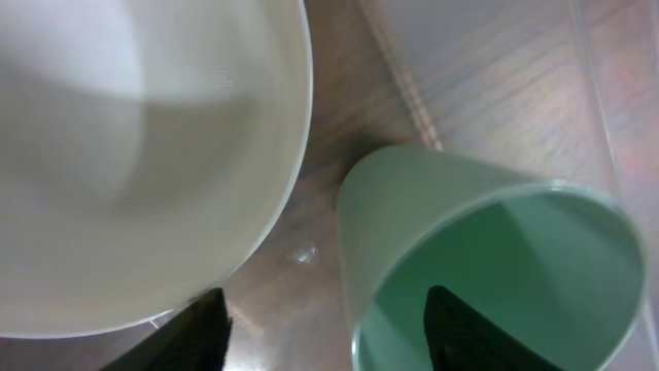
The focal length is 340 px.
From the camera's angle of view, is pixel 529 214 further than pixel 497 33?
No

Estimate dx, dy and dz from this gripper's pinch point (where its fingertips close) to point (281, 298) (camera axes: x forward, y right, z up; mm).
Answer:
(78, -25, -24)

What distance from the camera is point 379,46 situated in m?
0.142

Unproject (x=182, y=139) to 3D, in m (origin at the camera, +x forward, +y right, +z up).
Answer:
(0.122, -0.054, 0.017)

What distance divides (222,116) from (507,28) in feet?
0.423

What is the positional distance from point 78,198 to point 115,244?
0.081 ft

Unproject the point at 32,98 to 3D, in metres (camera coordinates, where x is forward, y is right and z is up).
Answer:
(0.112, -0.101, 0.030)

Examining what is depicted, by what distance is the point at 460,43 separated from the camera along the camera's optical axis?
0.147m

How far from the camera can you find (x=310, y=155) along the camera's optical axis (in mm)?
152

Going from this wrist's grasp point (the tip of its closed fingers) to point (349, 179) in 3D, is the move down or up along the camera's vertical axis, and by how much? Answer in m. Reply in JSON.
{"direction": "up", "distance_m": 0.037}

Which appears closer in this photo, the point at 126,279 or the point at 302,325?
the point at 126,279

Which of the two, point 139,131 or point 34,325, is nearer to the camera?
point 34,325

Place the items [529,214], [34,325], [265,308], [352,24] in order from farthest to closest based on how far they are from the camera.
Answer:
[265,308]
[352,24]
[529,214]
[34,325]

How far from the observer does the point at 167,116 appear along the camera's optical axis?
0.393ft

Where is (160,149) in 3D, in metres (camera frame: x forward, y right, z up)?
(0.121, -0.062, 0.013)

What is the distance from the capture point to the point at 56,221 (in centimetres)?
10.4

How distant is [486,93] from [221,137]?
4.74 inches

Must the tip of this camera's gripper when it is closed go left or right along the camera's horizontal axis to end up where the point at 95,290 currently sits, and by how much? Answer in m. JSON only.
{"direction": "left", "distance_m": 0.062}

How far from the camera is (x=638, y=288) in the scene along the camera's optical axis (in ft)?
0.289

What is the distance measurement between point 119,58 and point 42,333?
85mm

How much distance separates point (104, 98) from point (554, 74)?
0.630 feet

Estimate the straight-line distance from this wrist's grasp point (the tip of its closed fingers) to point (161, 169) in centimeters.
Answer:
7.7

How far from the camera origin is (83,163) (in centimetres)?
11.6

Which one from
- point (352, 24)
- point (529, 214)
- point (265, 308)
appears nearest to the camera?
point (529, 214)

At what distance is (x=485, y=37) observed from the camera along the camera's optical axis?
14.8 cm

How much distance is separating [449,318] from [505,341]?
0.054ft

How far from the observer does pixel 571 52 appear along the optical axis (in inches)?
6.14
